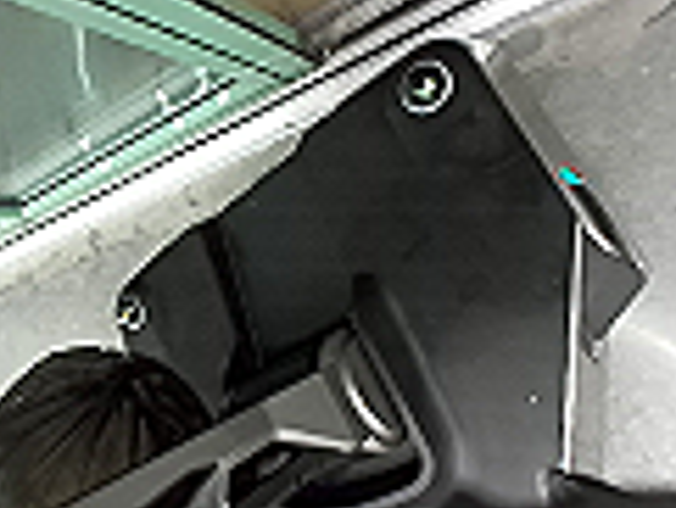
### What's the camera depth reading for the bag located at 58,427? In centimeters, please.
38.2 centimeters

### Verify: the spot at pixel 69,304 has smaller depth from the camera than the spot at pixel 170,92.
nope

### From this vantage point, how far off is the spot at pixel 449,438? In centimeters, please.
50.8 centimeters

